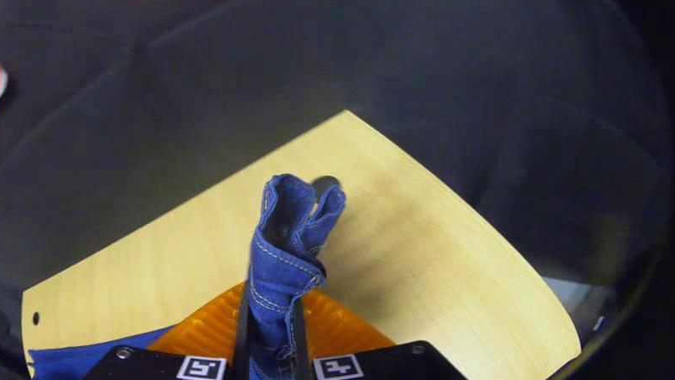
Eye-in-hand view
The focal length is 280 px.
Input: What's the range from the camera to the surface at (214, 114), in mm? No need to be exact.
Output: approx. 356 mm
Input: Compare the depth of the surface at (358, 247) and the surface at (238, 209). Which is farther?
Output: the surface at (238, 209)
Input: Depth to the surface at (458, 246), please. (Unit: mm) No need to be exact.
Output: approx. 345 mm
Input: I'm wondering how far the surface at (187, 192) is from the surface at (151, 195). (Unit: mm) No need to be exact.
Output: approx. 72 mm
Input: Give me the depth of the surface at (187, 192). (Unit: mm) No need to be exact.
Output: approx. 454 mm
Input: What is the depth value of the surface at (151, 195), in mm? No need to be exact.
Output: approx. 405 mm
